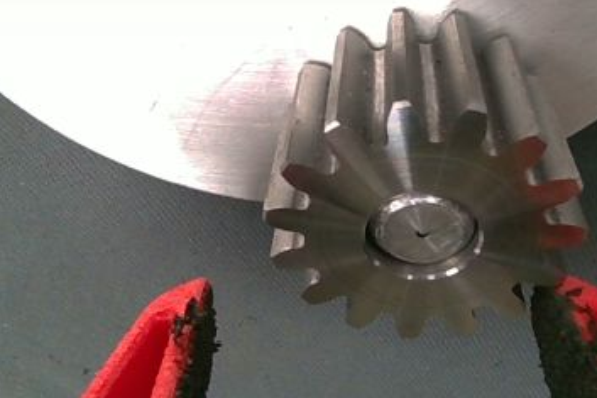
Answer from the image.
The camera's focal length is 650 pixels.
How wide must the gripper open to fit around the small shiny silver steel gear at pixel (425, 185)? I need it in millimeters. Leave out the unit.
39
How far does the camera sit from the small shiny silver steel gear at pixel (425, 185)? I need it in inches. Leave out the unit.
3
